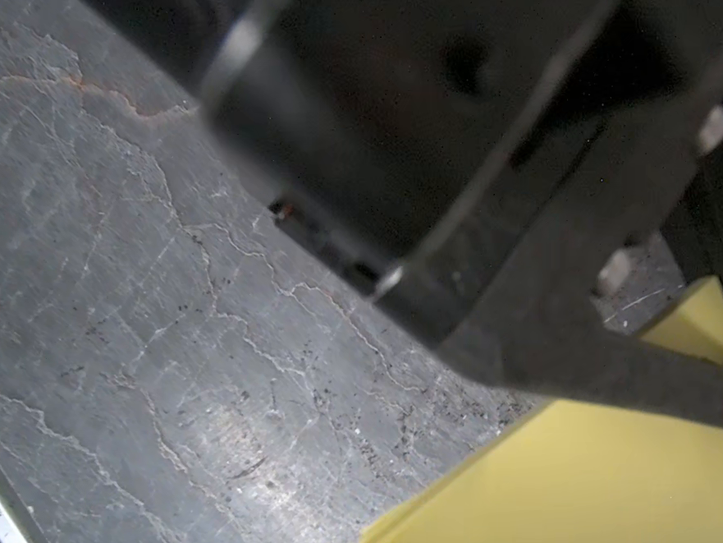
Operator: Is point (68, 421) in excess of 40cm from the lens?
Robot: No
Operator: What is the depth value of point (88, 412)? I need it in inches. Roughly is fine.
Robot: 11in
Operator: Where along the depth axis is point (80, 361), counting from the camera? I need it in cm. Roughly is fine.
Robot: 27cm
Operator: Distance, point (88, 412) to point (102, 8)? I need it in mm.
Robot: 245mm
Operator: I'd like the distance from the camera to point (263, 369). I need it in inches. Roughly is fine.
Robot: 10in
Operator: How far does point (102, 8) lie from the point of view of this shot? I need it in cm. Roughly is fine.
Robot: 6cm
